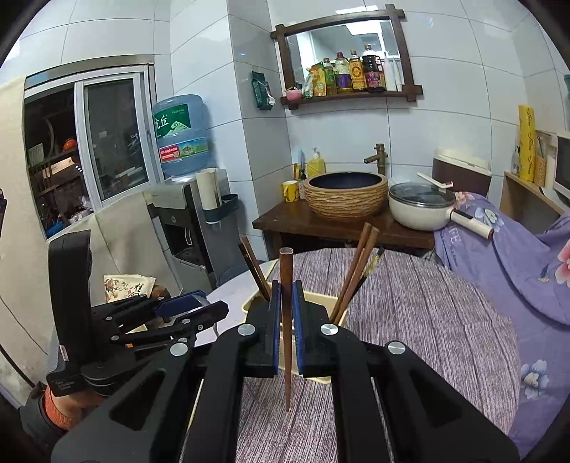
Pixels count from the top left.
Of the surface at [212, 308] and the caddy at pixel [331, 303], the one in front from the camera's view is the surface at [212, 308].
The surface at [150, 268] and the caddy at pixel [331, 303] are 44 inches apart.
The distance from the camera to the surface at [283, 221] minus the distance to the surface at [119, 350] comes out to 35 inches.
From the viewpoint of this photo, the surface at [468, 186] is 26 inches away.
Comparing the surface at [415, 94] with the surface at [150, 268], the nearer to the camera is the surface at [415, 94].
